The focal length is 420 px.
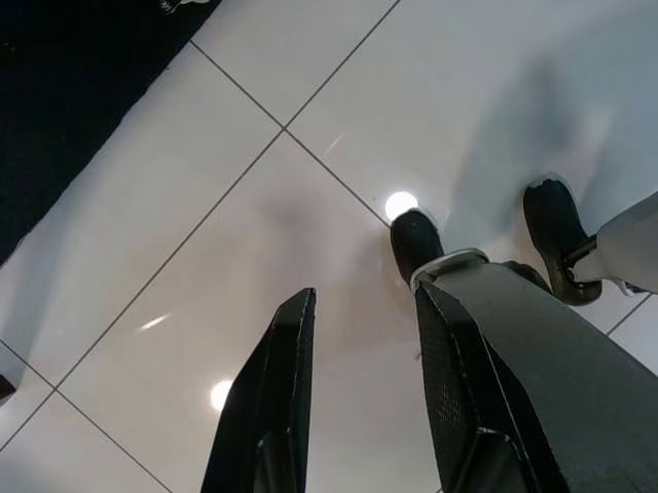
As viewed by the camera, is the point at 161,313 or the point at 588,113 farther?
the point at 161,313

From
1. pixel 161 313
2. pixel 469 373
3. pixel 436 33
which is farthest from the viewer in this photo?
pixel 161 313

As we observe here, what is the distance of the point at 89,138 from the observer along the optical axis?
0.632 metres

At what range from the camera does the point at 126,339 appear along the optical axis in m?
0.694

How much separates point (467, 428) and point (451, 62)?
24.43 inches

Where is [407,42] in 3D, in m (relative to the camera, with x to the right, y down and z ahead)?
(0.112, -0.297, 0.594)

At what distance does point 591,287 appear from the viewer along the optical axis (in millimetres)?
573

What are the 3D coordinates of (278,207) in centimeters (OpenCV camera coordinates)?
(-8.0, -6.1, 63.6)

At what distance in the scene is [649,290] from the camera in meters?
0.395

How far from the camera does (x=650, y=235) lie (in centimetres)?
38.1

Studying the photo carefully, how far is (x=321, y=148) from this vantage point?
62.0cm

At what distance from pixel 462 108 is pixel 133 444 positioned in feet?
2.547

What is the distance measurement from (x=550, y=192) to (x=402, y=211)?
0.213 meters

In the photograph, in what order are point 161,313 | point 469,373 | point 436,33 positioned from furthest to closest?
point 161,313
point 436,33
point 469,373

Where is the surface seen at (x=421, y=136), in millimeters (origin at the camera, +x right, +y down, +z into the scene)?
(134, -165, 609)

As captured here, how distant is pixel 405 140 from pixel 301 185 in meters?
0.168

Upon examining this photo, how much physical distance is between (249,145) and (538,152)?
0.428m

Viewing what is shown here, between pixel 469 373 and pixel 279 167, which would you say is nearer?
pixel 469 373

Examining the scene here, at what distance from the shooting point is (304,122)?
61.7cm

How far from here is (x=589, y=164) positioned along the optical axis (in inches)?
23.85

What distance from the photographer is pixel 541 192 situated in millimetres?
596

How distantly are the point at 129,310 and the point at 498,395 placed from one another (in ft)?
2.344
